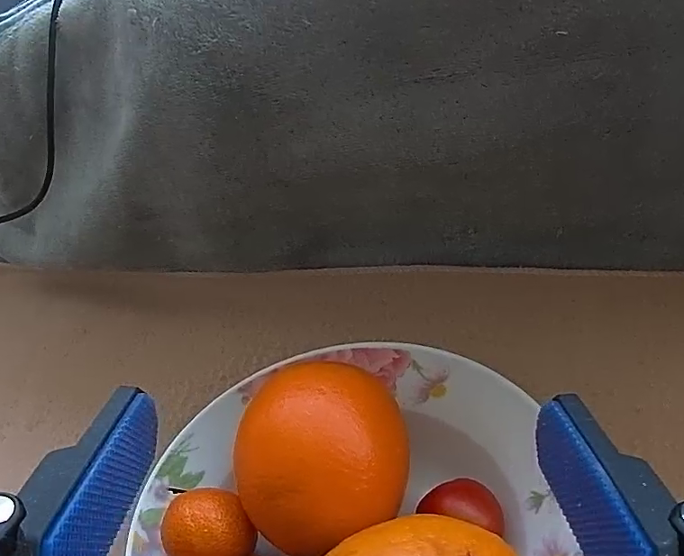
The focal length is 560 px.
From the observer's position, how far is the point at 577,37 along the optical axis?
16.6cm

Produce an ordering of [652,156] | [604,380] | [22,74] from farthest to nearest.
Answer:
[22,74] > [604,380] > [652,156]

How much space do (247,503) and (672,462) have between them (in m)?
0.168

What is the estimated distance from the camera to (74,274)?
378mm

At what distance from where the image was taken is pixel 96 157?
269 mm

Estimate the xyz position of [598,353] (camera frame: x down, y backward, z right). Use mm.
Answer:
(35, -228, 115)

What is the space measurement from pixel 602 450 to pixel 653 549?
1.02 inches

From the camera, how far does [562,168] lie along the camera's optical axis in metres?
0.210

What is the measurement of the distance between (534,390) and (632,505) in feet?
0.524

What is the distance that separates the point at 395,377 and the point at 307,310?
0.076 meters

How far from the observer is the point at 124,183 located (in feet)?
0.866

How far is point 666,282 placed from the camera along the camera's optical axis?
9.25 inches

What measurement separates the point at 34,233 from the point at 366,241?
0.249 metres

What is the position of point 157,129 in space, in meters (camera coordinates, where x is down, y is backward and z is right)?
(-0.066, -0.234, -0.083)

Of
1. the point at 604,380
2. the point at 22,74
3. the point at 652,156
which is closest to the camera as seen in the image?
the point at 652,156

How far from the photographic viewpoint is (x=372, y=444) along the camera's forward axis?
18.2 cm

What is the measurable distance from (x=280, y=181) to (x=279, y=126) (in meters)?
0.031

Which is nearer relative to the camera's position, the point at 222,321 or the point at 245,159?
the point at 245,159

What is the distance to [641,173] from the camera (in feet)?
0.657

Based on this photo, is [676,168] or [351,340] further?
[351,340]

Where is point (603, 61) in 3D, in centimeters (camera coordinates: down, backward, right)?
(-7.5, -16.9, 9.2)

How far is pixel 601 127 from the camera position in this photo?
0.622 feet

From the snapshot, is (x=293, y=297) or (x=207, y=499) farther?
(x=293, y=297)
